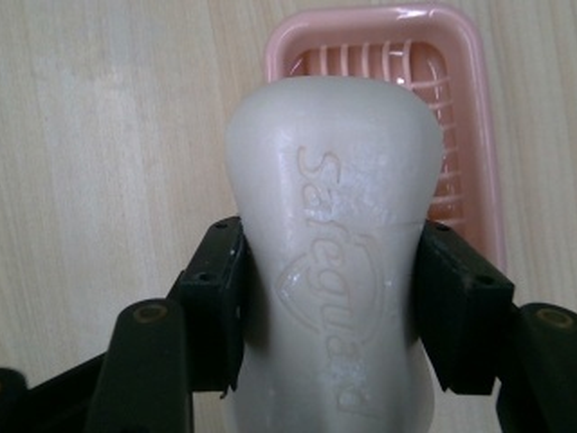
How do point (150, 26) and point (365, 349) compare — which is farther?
point (150, 26)

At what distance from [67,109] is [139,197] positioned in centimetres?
5.2

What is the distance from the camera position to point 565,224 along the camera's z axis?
0.594ft

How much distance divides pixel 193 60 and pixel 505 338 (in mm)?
164

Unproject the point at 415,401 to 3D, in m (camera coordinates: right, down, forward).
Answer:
(0.024, 0.034, 0.073)

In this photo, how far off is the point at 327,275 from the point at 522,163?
15.4 cm

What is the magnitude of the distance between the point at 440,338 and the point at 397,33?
0.122m

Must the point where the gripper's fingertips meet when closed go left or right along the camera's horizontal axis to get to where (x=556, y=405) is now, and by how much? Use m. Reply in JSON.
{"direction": "right", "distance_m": 0.025}

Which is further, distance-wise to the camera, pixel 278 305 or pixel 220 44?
pixel 220 44

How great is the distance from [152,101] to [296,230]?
0.134m

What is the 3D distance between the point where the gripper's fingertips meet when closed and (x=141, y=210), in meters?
0.097

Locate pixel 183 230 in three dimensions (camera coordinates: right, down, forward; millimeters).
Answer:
(-47, 6, 175)

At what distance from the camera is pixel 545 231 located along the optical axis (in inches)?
7.11

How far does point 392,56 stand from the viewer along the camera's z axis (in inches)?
6.23

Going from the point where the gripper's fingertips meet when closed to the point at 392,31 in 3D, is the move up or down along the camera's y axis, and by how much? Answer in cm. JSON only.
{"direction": "up", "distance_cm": 7.7}

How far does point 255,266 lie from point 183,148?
11.4cm

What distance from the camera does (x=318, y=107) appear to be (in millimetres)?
72

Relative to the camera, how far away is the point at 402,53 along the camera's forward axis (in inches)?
6.20

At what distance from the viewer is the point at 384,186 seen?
0.232ft

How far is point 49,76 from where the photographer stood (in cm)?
17.5

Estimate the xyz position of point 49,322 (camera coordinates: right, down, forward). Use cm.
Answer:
(-10.6, 4.7, 17.2)

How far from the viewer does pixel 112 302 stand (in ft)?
0.568

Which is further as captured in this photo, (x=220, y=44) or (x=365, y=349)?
(x=220, y=44)

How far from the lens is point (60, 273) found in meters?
0.173

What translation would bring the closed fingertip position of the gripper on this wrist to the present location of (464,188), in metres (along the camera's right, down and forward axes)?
(0.062, -0.018, 0.044)
